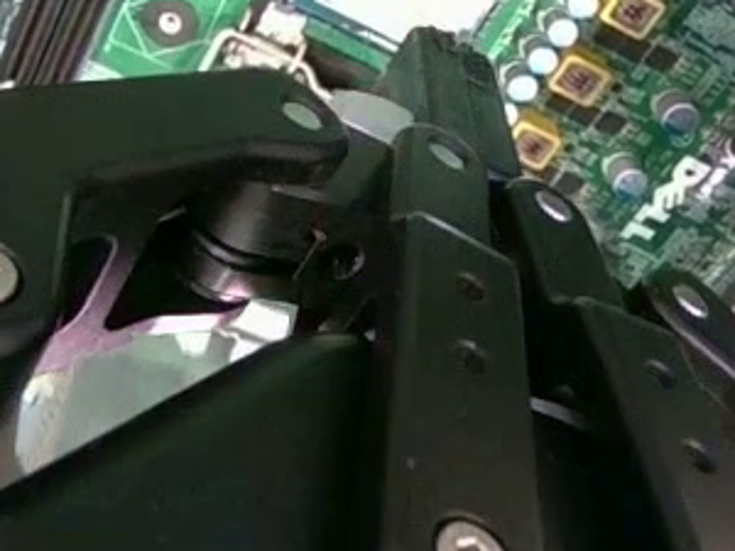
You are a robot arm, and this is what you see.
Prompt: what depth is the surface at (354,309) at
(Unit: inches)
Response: 3.9 inches

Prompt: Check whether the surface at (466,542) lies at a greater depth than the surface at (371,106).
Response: No

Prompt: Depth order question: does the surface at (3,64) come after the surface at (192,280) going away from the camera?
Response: Yes

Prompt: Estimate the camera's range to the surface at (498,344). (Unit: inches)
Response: 3.5 inches

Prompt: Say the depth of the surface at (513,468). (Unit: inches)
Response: 3.0 inches

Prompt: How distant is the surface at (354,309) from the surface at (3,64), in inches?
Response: 5.4 inches

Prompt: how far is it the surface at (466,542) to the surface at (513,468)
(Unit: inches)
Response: 0.4 inches

